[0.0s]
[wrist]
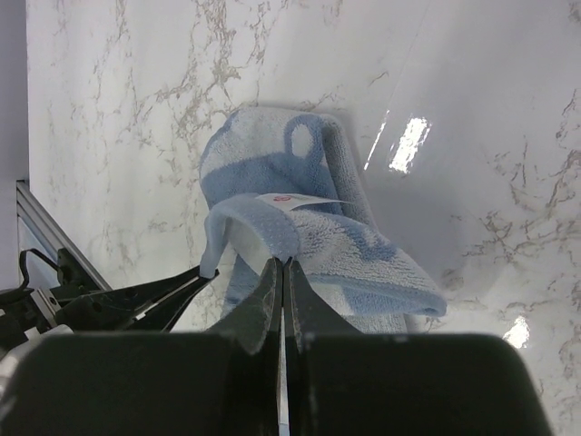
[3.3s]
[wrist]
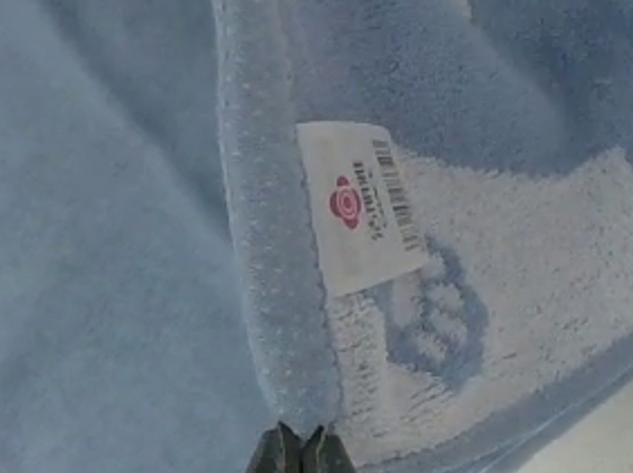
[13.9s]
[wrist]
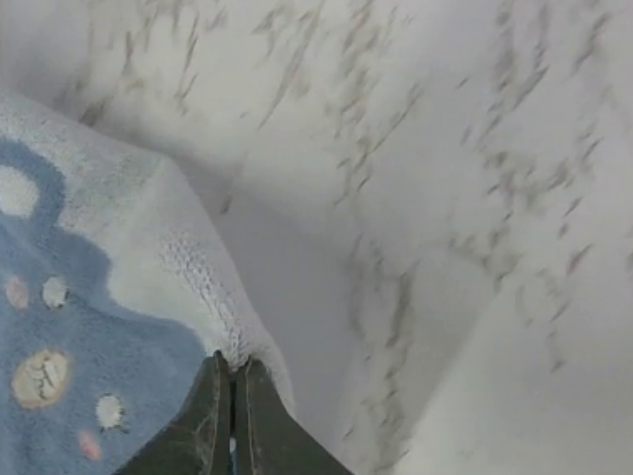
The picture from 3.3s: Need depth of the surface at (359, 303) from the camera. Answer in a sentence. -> It's 16.1 cm away.
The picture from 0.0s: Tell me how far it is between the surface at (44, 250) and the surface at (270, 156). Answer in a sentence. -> The distance is about 59.7 cm.
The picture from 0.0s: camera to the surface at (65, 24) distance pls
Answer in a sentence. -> It's roughly 44.7 cm from the lens.
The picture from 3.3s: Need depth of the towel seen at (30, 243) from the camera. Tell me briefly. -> Somewhere near 30.9 cm.
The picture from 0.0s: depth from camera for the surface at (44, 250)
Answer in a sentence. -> The camera is 64.2 cm from the surface at (44, 250).
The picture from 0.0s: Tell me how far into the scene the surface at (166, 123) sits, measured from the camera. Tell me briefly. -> 35.3 cm, roughly.
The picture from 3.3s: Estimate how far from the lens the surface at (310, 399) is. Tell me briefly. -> 14.4 cm or so.
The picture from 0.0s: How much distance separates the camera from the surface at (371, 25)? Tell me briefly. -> Depth: 21.2 cm.
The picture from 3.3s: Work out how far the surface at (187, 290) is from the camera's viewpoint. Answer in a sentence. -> Its depth is about 28.8 cm.
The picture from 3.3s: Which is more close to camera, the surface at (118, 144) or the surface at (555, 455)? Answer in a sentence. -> I'd say the surface at (555, 455).
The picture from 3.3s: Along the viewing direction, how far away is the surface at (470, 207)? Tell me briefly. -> Close to 23.0 cm.
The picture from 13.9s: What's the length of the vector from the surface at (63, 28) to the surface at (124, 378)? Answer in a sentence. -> That's roughly 15.0 cm.
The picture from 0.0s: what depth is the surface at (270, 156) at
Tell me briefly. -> Depth: 24.3 cm.
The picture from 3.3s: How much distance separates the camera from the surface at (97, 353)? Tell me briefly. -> Approximately 29.9 cm.
